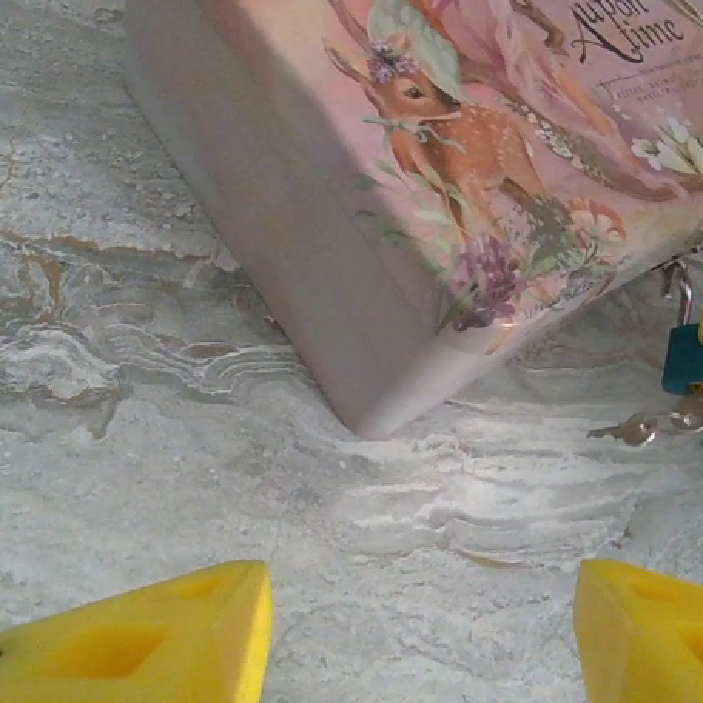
**Okay so which is closer to the fingers, the pink picture-printed box located at <454, 167> or the small silver key located at <626, 432>?**
The pink picture-printed box

**Would the gripper have to move left or right to meet the padlock located at <683, 370>?**
Right

**For this image, determine the depth of the padlock located at <683, 370>. Report lengths in inches.**
8.2 inches

